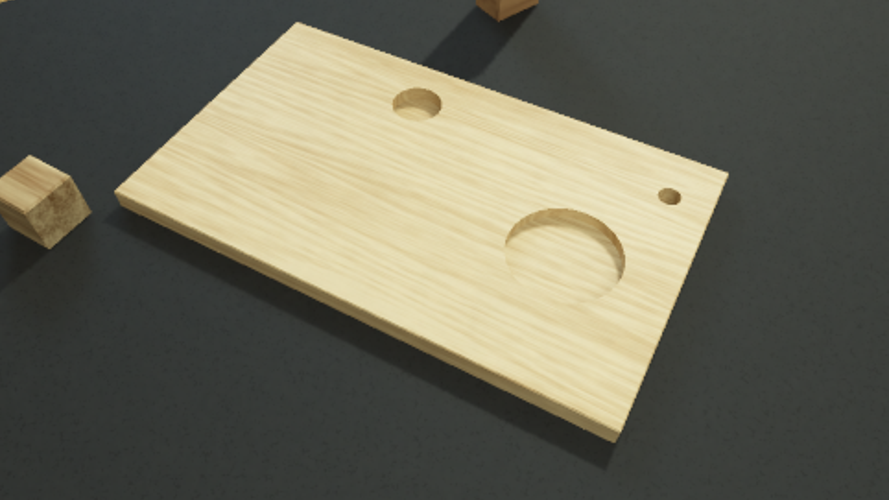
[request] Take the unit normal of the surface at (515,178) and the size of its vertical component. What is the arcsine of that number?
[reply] 90°
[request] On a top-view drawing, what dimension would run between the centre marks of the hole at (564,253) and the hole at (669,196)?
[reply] 1.9 inches
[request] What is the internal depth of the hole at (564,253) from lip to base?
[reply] 0.2 inches
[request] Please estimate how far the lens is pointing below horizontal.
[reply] 52°
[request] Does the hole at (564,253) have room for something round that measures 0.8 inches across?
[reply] yep
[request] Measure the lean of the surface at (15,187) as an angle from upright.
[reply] 90°
